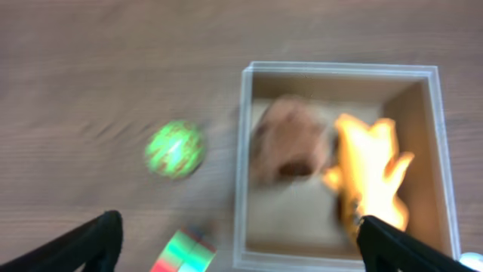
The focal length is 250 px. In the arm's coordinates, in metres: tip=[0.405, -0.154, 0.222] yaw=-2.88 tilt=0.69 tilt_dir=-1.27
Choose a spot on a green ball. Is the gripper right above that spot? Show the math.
Green ball: at (175, 148)
Where the gripper would land: (246, 206)
Gap right in the picture ≈ -0.080 m
Gap up in the picture ≈ 0.062 m
Picture right, in the arm's axes = (cos(yaw), sin(yaw)) = (cos(-2.88), sin(-2.88)) = (-0.966, -0.259)
Picture up, in the arm's axes = (-sin(yaw), cos(yaw)) = (0.259, -0.966)
Move = gap right × picture right + gap up × picture up = -0.080 × (-0.966, -0.259) + 0.062 × (0.259, -0.966) = (0.093, -0.039) m
Target = tip + move = (0.405, -0.154) + (0.093, -0.039) = (0.498, -0.193) m
Distance to move = √(0.093² + (-0.039)²) = 0.101 m
Lined up (within 0.02 m)? 0.101 ≥ 0.02, so no
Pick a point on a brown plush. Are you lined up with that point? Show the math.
Brown plush: at (289, 140)
Where the gripper would land: (246, 206)
Gap right in the picture ≈ 0.040 m
Gap up in the picture ≈ 0.060 m
Picture right, in the arm's axes = (cos(yaw), sin(yaw)) = (cos(-2.88), sin(-2.88)) = (-0.966, -0.259)
Picture up, in the arm's axes = (-sin(yaw), cos(yaw)) = (0.259, -0.966)
Move = gap right × picture right + gap up × picture up = 0.040 × (-0.966, -0.259) + 0.060 × (0.259, -0.966) = (-0.023, -0.068) m
Target = tip + move = (0.405, -0.154) + (-0.023, -0.068) = (0.382, -0.222) m
Distance to move = √((-0.023)² + (-0.068)²) = 0.072 m
Lined up (within 0.02 m)? 0.072 ≥ 0.02, so no
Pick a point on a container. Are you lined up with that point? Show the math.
Container: at (290, 239)
Where the gripper would land: (246, 206)
Gap right in the picture ≈ 0.055 m
Gap up in the picture ≈ -0.042 m
Picture right, in the arm's axes = (cos(yaw), sin(yaw)) = (cos(-2.88), sin(-2.88)) = (-0.966, -0.259)
Picture up, in the arm's axes = (-sin(yaw), cos(yaw)) = (0.259, -0.966)
Move = gap right × picture right + gap up × picture up = 0.055 × (-0.966, -0.259) + (-0.042) × (0.259, -0.966) = (-0.064, 0.026) m
Target = tip + move = (0.405, -0.154) + (-0.064, 0.026) = (0.341, -0.128) m
Distance to move = √((-0.064)² + 0.026²) = 0.069 m
Lined up (within 0.02 m)? 0.069 ≥ 0.02, so no
